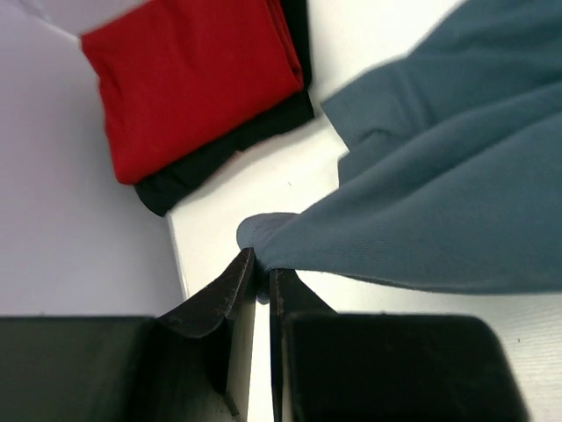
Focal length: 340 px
> So how far away from us is pixel (77, 96) in this picture? In m, please. Tell me briefly.
About 0.502 metres.
> So how far away from us is pixel (39, 68) in this picture? In m, please. Tell me briefly.
About 0.467 metres.
> So how far away from us is pixel (230, 313) in this picture? In m, please. Tell me briefly.
About 0.080 metres.
> So how far away from us is pixel (378, 39) in this picture? In m, please. Tell me briefly.
About 0.335 metres.
> So how far away from us is pixel (19, 165) in this picture? In m, please. Tell me briefly.
About 0.406 metres.
> So how far away from us is pixel (543, 301) in this picture? In m, please. Tell me briefly.
About 0.262 metres.
